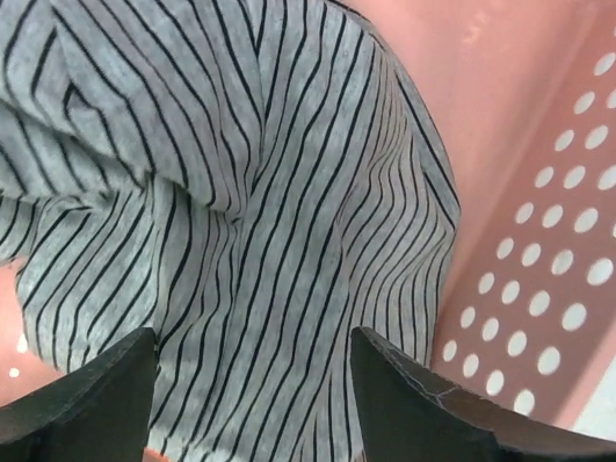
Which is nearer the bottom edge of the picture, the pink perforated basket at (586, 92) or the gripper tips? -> The gripper tips
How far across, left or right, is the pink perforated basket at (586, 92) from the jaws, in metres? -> 0.123 metres to the right
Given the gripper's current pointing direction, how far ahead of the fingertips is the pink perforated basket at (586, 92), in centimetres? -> Approximately 8.8 centimetres
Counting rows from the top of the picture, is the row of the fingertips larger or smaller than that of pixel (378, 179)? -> Larger
